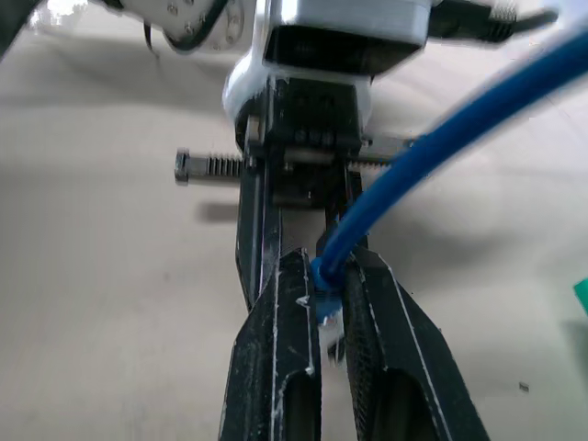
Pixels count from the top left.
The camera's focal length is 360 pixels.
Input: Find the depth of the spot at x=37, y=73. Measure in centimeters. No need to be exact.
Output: Looks like 20 cm.
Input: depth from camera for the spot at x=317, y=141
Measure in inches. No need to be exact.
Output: Depth: 5 in.
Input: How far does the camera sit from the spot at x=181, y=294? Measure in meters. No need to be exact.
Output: 0.13 m.
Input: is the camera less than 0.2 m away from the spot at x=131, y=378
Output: Yes.
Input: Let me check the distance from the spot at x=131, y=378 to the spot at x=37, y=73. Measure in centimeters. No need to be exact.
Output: Straight line: 18 cm.
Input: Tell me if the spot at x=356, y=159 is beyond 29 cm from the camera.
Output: No.
